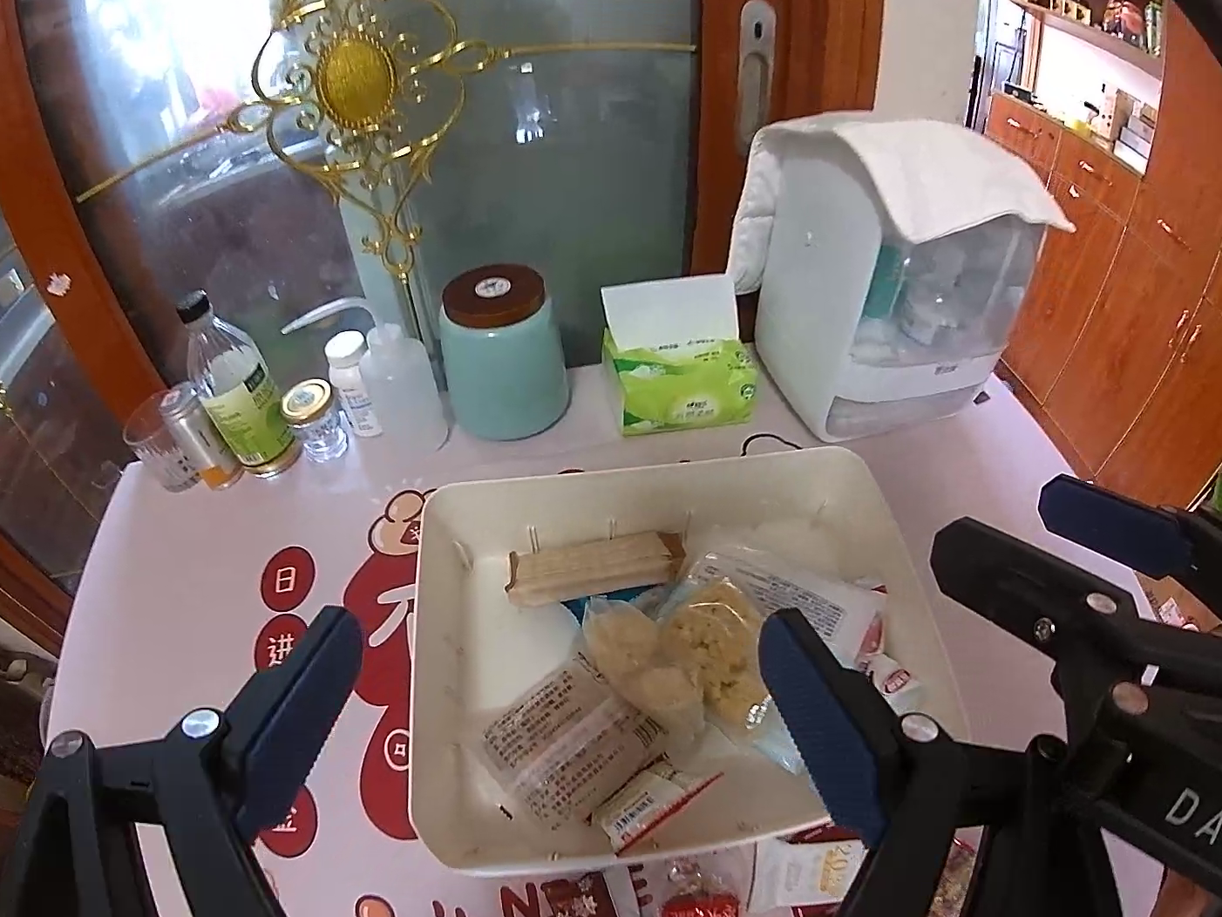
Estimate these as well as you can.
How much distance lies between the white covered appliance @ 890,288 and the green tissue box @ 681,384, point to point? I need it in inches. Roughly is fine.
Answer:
8 in.
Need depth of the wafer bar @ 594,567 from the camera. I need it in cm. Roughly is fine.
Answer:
37 cm.
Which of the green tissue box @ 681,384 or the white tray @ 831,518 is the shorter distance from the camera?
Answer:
The white tray.
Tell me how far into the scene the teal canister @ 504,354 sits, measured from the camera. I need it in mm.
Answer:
428 mm.
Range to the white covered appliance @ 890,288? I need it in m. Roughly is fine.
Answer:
0.35 m.
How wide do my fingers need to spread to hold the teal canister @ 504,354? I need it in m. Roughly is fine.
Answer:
0.10 m.
